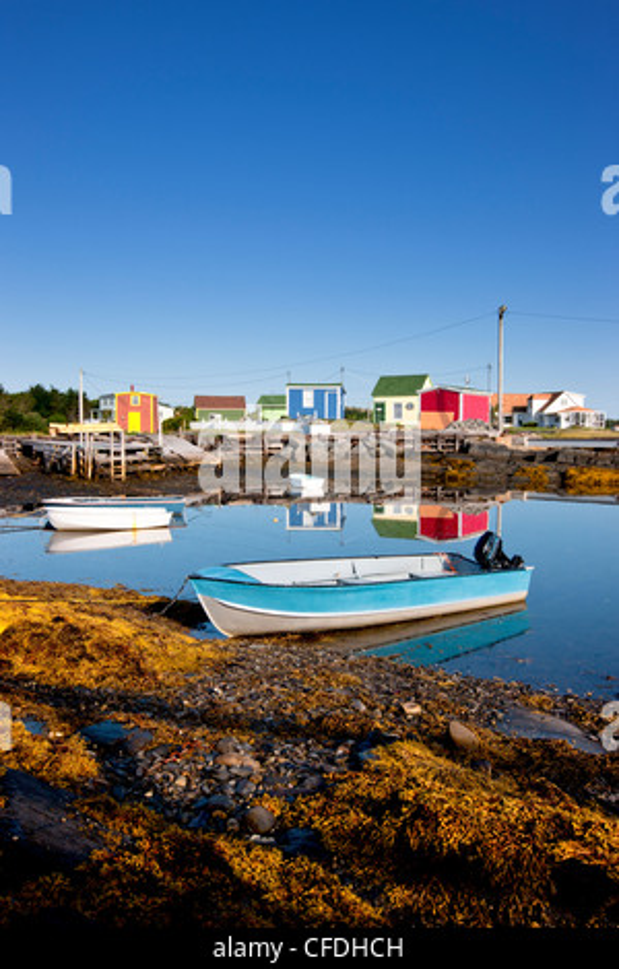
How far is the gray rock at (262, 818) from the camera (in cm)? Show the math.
Endpoints: (244, 820), (275, 820)
Physical size ~ 28.0 cm
Size in pixels = 275 - 244 = 31 px
Focal length ~ 650 px
Depth = focal length * physical size / size in pixels = 650 * 28.0 / 31 = 587.1 cm
